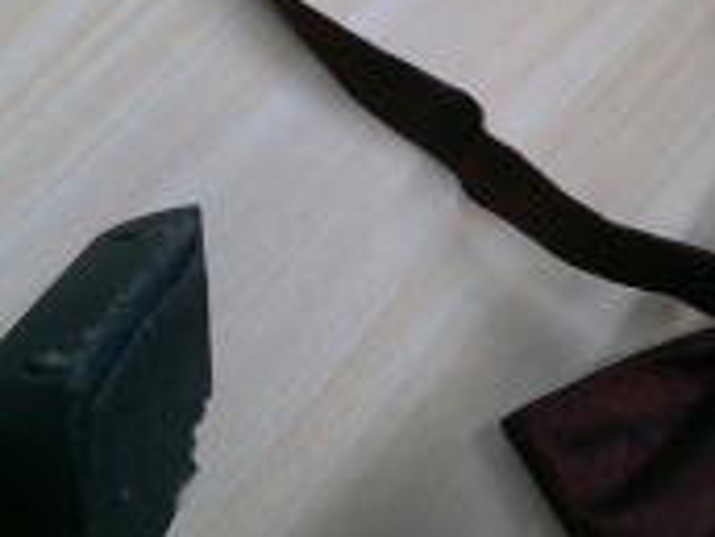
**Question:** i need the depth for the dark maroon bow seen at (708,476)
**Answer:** 13.6 centimeters

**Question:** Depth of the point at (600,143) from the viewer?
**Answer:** 17.1 centimeters

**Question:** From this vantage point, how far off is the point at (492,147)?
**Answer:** 15.3 centimeters

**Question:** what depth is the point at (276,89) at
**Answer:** 17.1 centimeters

